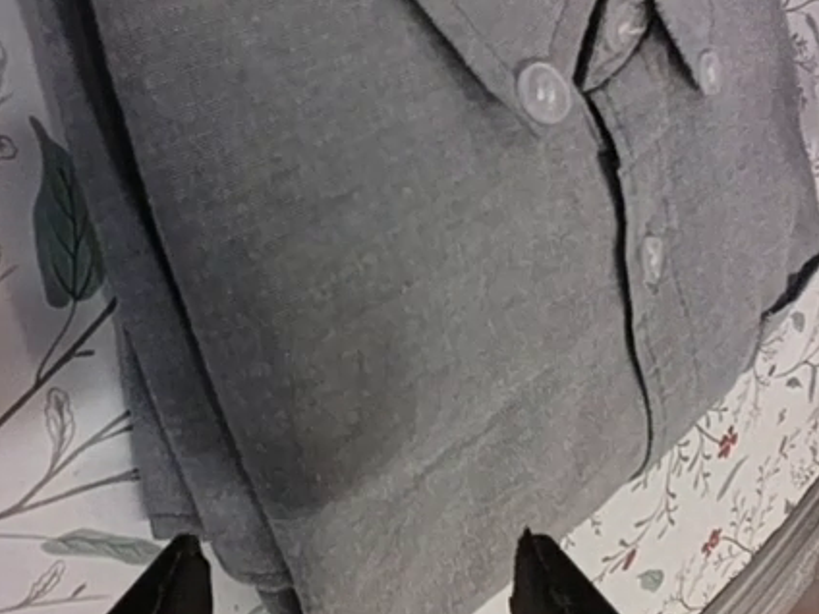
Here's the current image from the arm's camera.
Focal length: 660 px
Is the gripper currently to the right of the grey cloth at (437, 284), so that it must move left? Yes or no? No
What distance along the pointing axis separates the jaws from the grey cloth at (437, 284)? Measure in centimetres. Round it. 4 cm
